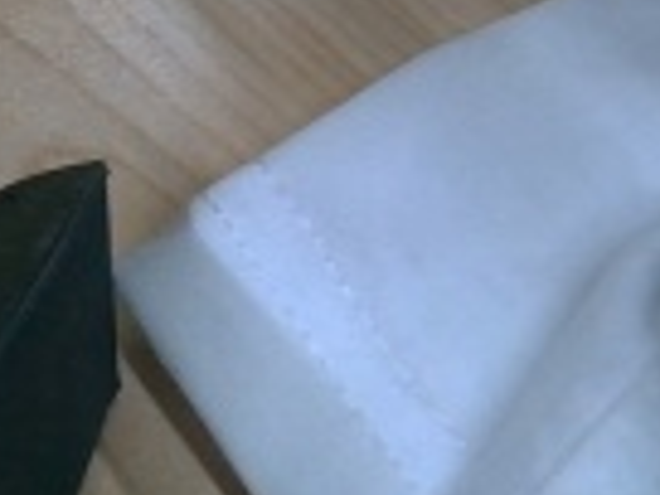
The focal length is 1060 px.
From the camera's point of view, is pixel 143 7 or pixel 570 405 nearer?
pixel 570 405

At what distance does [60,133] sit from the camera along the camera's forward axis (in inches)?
4.84

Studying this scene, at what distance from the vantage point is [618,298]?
0.304 ft

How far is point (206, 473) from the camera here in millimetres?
107

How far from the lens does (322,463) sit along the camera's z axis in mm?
106

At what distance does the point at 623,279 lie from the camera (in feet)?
0.31

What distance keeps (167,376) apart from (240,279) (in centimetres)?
1.3

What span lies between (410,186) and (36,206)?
47mm

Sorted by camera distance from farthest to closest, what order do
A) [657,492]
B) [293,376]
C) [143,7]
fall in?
[143,7], [293,376], [657,492]

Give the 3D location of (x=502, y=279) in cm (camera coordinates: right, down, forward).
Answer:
(1.9, 0.3, 11.4)

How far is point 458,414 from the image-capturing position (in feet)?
0.35

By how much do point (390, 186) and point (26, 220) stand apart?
4.7 centimetres

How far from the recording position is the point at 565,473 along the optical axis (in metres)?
0.09

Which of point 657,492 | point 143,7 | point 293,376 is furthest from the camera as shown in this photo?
point 143,7

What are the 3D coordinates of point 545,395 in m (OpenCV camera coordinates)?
(0.019, 0.013, 0.094)

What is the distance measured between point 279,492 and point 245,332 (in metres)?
0.02

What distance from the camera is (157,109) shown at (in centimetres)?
12.4

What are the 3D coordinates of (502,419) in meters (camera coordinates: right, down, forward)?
(0.017, 0.017, 0.106)

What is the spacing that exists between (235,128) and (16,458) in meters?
0.06

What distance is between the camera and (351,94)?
12.4cm

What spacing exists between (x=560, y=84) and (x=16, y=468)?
7.9 centimetres

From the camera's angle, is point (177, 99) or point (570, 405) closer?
point (570, 405)
